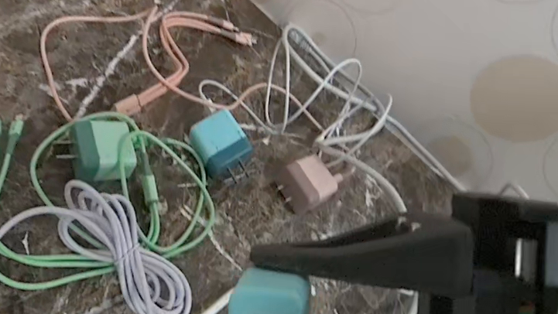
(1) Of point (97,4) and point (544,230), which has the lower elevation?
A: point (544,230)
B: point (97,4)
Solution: B
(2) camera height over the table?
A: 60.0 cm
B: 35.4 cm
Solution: B
